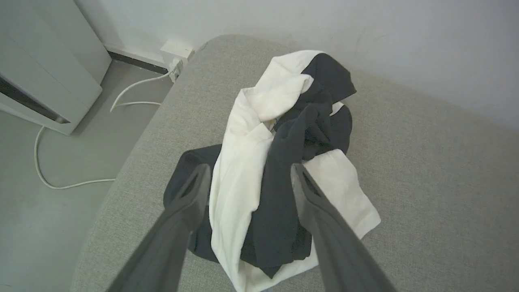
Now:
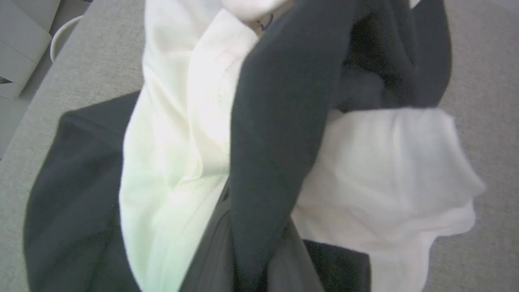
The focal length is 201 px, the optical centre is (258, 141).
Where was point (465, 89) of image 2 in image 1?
[386, 141]
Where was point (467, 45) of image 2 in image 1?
[390, 116]
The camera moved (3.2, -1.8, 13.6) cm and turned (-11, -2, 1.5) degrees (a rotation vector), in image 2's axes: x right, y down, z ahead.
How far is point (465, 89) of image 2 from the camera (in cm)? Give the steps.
Same point in image 1: (386, 141)
Lens distortion: too large to triangulate
Depth ≈ 16.5 cm
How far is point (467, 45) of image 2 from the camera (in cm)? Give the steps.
Same point in image 1: (390, 116)
Lens distortion: too large to triangulate
Depth ≈ 18.5 cm
